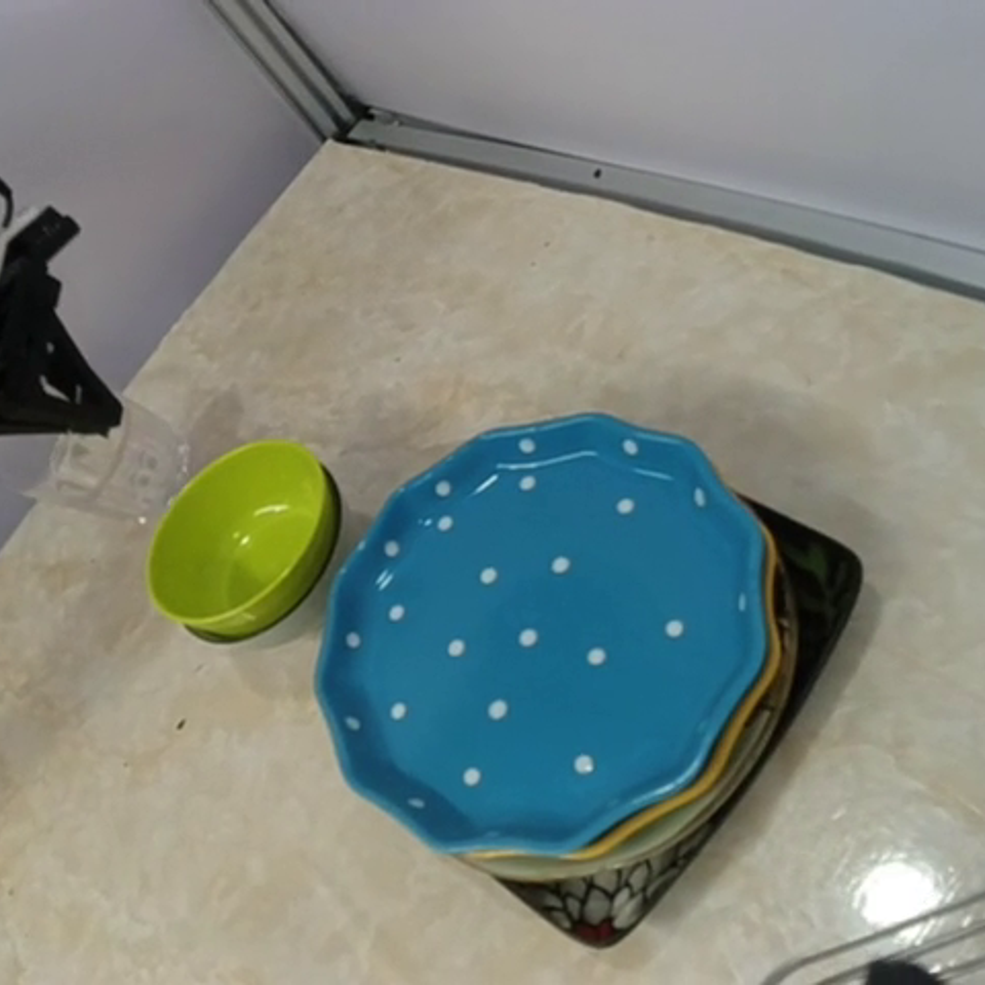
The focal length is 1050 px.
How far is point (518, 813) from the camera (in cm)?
39.2
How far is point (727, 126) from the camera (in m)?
0.543
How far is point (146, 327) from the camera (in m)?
0.863
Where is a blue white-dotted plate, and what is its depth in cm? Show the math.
Location: (544, 647)
Edge pixels: (415, 829), (677, 437)
Size in pixels = sqrt((677 - 415)^2 + (829 - 437)^2) = 471 px
Physical size: about 19.3 cm
Distance = focal length * physical size / size in pixels = 1050 * 19.3 / 471 = 43.0 cm
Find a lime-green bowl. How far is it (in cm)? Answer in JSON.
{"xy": [249, 532], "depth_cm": 58.8}
